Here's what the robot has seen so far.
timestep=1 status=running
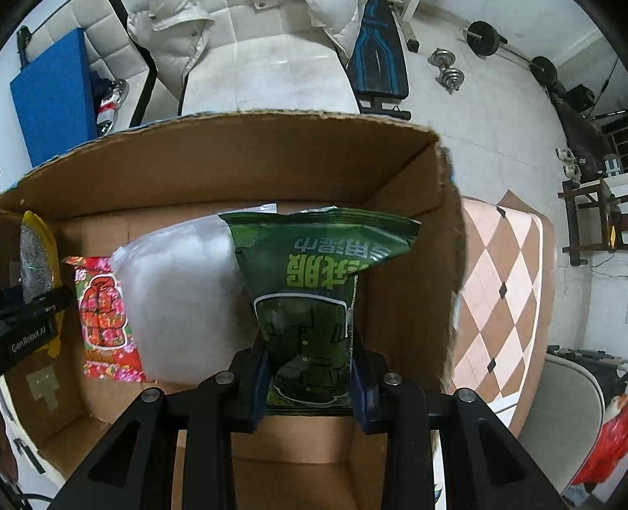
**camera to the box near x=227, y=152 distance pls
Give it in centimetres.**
10.2 centimetres

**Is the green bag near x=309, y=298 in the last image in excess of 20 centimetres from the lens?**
No

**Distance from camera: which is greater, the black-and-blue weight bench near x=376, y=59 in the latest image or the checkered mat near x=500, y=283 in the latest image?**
The black-and-blue weight bench

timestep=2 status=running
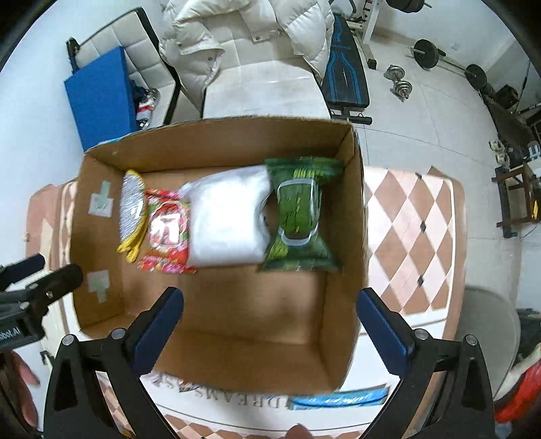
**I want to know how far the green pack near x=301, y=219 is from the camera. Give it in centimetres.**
21.5 centimetres

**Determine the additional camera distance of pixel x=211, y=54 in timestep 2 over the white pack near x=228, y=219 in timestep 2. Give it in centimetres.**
32.7 centimetres

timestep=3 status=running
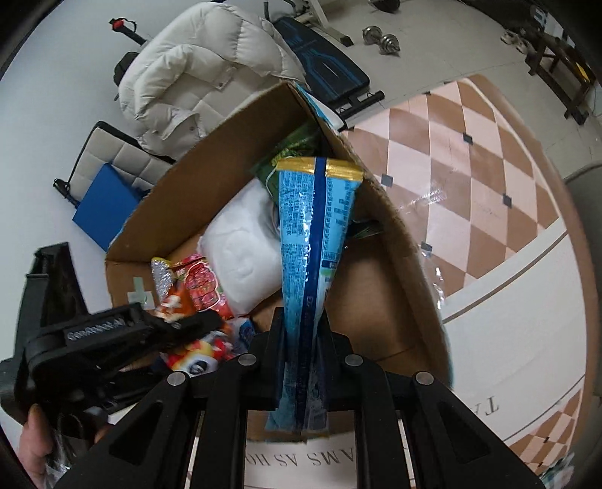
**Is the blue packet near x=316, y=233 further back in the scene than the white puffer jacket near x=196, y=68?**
No

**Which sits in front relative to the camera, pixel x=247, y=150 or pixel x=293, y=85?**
Pixel x=293, y=85

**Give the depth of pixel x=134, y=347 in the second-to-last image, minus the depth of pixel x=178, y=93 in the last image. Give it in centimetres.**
-51.0 centimetres

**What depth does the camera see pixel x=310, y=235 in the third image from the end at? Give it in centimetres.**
8.4 centimetres

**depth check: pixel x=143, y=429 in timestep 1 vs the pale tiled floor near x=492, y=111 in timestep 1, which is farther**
The pale tiled floor near x=492, y=111 in timestep 1

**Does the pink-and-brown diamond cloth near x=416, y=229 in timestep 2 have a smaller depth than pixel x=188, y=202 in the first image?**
No

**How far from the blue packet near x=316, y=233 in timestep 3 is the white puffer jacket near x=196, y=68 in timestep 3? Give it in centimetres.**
80.0 centimetres

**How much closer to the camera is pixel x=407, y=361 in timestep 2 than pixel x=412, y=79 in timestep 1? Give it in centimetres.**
94.8 centimetres

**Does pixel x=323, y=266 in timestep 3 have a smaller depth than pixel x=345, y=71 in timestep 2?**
Yes

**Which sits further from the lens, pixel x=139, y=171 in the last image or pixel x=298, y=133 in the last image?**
Pixel x=139, y=171 in the last image

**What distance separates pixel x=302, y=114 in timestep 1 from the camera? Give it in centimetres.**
7.7 centimetres

